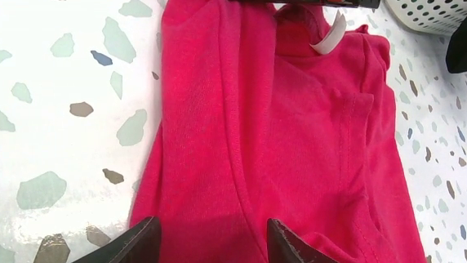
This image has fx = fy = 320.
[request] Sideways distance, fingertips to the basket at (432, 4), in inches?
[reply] Right: 9.0 in
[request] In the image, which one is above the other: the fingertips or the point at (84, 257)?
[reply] The fingertips
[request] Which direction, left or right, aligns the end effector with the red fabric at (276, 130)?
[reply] Right
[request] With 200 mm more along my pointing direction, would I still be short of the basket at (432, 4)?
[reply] Yes
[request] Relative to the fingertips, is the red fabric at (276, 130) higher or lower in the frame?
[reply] Higher
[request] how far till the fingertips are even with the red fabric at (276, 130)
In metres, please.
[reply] 0.079 m
